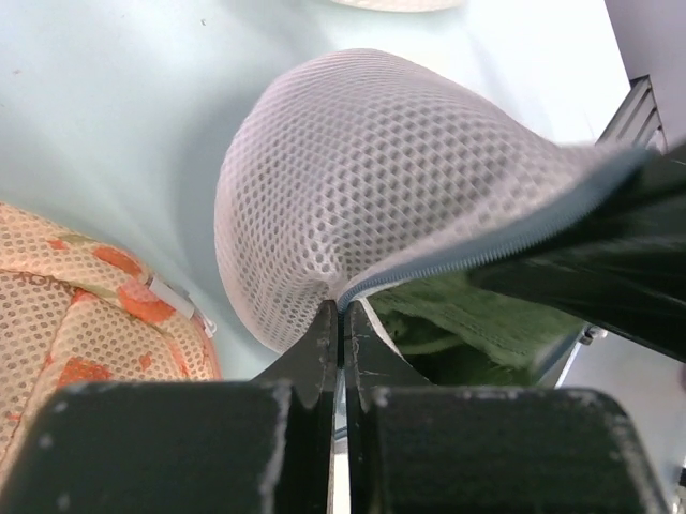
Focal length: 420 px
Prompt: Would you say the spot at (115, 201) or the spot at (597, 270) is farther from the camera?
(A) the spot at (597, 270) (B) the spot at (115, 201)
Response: B

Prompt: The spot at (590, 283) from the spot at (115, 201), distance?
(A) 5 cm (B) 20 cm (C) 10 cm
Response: B

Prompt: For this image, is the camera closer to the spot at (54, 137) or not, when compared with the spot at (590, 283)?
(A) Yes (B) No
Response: B

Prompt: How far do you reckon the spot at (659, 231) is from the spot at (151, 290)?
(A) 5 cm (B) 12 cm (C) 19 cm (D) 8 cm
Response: C

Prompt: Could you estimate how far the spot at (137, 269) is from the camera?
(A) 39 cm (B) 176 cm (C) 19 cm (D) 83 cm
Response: C

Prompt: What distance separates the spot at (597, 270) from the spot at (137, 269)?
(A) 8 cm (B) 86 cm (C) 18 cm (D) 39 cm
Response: C

